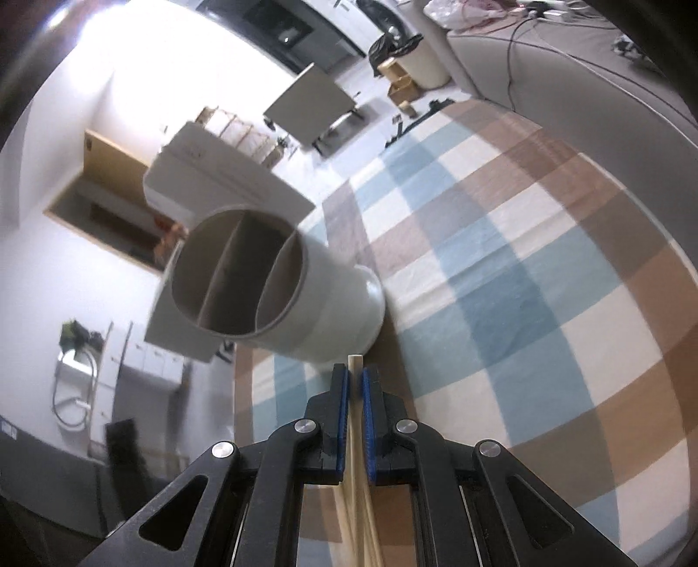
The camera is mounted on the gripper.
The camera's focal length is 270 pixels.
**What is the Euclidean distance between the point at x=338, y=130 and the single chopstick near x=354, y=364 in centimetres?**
188.5

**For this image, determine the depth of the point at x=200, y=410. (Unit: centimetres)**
138.1

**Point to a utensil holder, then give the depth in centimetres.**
x=278, y=288, 21.5 centimeters

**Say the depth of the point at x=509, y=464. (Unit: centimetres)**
5.8

